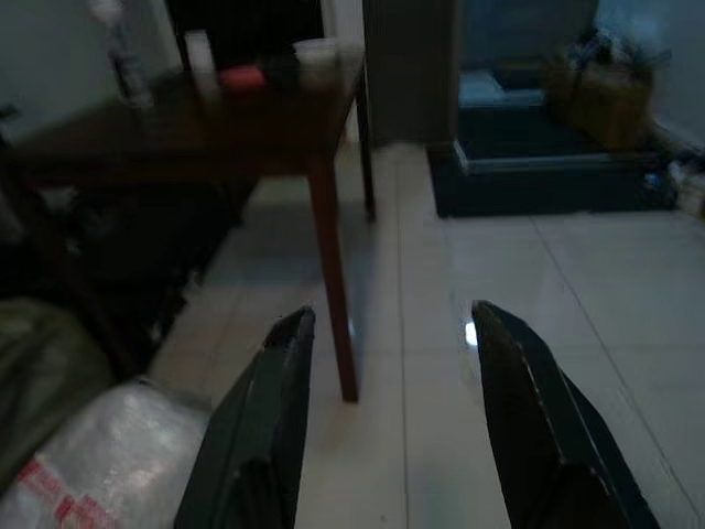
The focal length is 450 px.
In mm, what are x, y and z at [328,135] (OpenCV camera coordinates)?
(-50, -221, 787)

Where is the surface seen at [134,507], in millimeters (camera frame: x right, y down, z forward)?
(-338, 374, 676)

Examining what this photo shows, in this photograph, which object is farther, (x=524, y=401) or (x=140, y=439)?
(x=140, y=439)

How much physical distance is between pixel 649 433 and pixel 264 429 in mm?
1214

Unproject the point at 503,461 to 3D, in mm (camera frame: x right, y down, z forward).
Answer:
(29, 40, 88)

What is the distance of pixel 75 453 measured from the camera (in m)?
0.76

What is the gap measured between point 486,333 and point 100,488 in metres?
0.80

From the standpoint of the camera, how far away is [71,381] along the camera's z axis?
871 mm

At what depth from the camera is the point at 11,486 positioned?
749 millimetres

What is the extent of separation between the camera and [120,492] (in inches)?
26.97

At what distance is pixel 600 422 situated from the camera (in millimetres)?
74

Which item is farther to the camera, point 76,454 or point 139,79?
point 139,79

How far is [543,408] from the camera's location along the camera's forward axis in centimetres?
7.3

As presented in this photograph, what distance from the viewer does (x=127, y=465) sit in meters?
0.71

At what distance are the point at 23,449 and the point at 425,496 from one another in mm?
752

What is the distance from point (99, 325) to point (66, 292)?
0.346 ft

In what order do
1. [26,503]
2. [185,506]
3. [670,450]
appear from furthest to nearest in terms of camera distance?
1. [670,450]
2. [26,503]
3. [185,506]

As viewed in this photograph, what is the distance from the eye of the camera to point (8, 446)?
2.476 feet

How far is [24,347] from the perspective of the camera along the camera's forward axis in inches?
32.23

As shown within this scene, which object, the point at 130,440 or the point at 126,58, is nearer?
the point at 130,440

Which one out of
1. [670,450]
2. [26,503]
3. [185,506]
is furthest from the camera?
[670,450]

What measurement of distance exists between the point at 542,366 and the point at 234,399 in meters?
0.06
